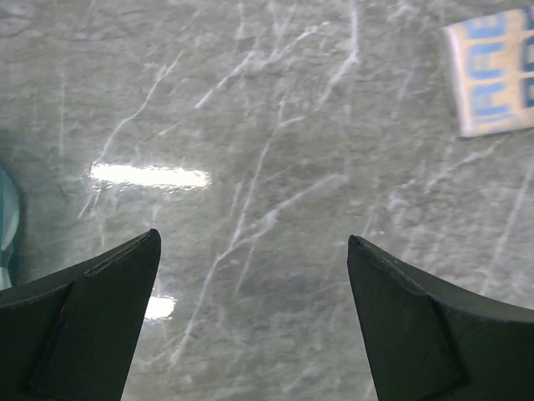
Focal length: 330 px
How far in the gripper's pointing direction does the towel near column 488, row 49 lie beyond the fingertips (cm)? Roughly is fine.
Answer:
28
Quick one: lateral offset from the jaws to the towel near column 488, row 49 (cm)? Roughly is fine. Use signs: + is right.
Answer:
25
